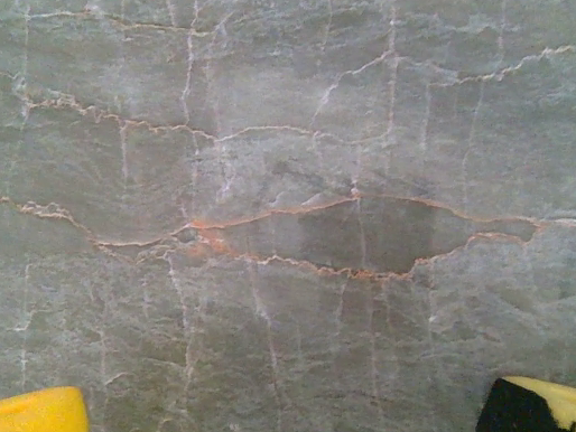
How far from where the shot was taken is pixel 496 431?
90mm

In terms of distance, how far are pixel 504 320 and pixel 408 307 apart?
0.77 inches

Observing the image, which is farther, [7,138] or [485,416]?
[7,138]

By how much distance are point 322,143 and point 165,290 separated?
0.049 m

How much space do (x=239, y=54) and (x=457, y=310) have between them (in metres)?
0.074

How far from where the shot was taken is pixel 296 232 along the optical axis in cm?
9.8

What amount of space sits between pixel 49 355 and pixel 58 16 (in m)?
0.084

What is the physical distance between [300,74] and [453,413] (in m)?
0.080

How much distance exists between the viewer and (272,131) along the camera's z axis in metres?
0.100

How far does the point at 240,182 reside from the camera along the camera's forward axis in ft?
0.329

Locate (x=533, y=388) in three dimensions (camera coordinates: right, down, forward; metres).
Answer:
(0.046, 0.032, 0.081)

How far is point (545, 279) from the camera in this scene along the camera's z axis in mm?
89

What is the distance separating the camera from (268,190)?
9.9 centimetres

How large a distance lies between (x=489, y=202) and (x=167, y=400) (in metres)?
0.084

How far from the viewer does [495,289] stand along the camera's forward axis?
9.1 cm

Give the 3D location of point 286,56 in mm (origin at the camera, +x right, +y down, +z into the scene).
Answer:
(0, -36, 100)

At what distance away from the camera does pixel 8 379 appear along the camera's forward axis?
0.108 meters

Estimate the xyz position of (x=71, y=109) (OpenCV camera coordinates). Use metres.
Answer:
(-0.053, -0.026, 0.108)

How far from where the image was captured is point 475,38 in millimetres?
93
